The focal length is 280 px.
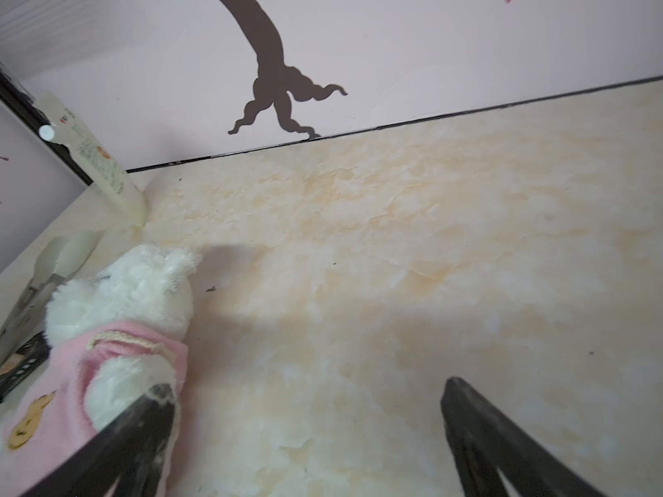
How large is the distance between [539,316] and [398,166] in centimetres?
23.0

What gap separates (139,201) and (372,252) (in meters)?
0.438

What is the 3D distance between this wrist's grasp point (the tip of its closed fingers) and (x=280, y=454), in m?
0.161

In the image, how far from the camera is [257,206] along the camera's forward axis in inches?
16.43

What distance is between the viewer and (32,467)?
15.8 centimetres

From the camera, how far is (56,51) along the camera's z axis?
1.583ft

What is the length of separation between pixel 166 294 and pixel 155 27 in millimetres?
466

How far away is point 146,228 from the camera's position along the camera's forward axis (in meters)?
0.459

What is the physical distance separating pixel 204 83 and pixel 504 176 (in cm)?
51.0

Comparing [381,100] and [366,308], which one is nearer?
[366,308]

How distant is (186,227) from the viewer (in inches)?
16.95

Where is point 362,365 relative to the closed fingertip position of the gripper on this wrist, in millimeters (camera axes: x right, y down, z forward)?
(34, 46, 147)

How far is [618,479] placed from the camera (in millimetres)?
178

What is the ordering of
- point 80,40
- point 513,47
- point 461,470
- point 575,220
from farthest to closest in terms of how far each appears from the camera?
1. point 80,40
2. point 513,47
3. point 575,220
4. point 461,470

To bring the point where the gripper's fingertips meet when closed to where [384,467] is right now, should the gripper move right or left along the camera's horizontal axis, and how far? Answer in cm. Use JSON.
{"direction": "right", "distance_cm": 4.5}

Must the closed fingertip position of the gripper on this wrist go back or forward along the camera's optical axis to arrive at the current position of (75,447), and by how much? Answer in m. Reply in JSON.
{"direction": "forward", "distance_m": 0.061}

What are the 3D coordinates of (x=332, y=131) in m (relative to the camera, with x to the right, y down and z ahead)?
(-0.001, -0.206, 0.518)

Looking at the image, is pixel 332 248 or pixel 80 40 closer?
pixel 332 248

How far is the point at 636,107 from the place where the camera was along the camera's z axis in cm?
34.8

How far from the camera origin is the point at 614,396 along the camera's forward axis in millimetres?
199

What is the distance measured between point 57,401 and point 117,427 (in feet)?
0.564

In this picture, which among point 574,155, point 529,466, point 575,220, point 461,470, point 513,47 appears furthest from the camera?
point 513,47

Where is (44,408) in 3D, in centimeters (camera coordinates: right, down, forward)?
(-19.3, 10.2, 17.6)

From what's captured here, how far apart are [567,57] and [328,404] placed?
20.07 inches

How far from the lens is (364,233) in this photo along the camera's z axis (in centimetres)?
33.2

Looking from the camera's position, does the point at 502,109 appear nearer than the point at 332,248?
No

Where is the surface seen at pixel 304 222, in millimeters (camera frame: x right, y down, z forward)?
(-38, -34, 369)
